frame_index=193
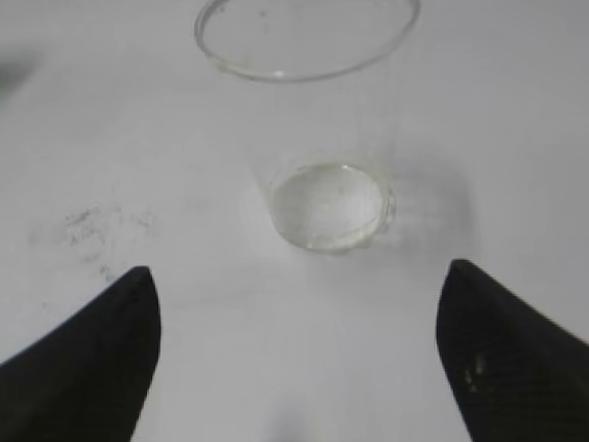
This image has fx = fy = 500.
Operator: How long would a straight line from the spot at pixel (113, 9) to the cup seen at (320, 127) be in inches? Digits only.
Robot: 12.2
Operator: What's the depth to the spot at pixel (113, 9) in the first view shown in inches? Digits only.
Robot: 15.5
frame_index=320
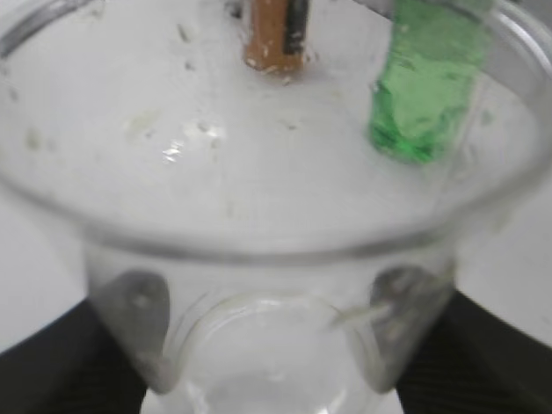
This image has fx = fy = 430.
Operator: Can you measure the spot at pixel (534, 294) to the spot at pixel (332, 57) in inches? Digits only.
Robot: 9.8
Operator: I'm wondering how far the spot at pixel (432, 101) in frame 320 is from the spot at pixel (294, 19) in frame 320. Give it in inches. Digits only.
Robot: 5.1
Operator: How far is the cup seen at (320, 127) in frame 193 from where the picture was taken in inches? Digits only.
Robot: 6.4
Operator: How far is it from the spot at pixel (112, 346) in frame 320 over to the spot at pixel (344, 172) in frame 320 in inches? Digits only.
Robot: 7.4
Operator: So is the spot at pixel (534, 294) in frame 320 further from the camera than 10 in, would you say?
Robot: Nope
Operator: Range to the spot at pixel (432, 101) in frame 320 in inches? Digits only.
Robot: 9.5
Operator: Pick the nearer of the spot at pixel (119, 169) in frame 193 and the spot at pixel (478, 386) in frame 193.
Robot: spot at pixel (478, 386) in frame 193
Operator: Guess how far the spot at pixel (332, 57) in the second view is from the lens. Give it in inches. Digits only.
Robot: 14.4
